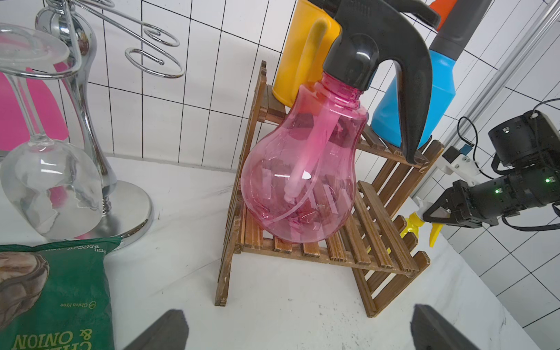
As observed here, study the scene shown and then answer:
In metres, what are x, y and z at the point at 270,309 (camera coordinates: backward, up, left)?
(-0.376, -0.209, 0.015)

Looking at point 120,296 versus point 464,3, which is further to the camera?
point 120,296

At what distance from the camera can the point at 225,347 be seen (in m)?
0.316

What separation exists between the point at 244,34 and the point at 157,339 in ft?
1.626

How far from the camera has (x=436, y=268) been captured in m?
0.603

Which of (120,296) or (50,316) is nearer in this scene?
(50,316)

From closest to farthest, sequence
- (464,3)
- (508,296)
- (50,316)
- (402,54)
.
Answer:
(402,54) < (50,316) < (464,3) < (508,296)

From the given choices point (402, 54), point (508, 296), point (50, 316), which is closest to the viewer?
point (402, 54)

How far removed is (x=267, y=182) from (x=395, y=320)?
402 mm

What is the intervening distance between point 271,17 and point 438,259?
0.715 meters

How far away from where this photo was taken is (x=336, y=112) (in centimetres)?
21.5

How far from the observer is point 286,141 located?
9.72 inches

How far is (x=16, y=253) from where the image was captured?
262 millimetres

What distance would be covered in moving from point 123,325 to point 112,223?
0.153 meters

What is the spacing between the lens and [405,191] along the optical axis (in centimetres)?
40.0

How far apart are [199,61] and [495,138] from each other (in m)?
0.518

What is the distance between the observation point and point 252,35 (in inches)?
18.51

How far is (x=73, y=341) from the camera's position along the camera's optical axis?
25.1 centimetres

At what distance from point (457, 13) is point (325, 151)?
24.9 centimetres

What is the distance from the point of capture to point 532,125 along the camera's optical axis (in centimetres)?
30.1

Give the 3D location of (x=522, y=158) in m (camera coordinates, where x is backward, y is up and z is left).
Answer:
(-0.304, 0.021, -0.332)

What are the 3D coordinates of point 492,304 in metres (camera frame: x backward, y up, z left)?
(-0.570, -0.318, -0.556)

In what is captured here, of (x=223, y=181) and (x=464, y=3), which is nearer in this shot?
(x=464, y=3)
